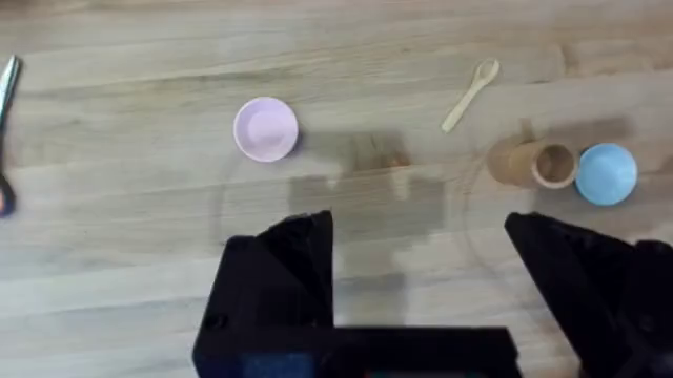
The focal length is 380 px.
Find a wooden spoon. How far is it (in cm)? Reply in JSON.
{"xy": [470, 93], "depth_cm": 48.7}
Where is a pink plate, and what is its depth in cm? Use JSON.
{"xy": [264, 129], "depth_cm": 47.5}
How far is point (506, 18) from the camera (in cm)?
48.5
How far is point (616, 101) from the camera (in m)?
0.494
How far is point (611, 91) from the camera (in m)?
0.493
